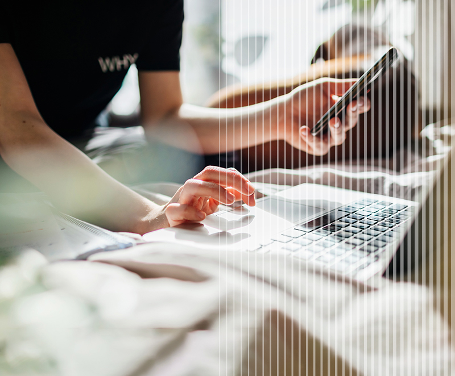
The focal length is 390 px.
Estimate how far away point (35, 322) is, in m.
0.309
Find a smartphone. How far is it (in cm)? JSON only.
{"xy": [358, 89], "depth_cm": 51.2}
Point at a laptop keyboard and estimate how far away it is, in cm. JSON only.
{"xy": [344, 235], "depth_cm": 41.9}
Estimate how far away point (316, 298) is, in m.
0.332
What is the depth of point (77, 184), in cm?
50.5
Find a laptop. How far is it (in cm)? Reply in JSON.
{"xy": [314, 228], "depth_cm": 43.8}
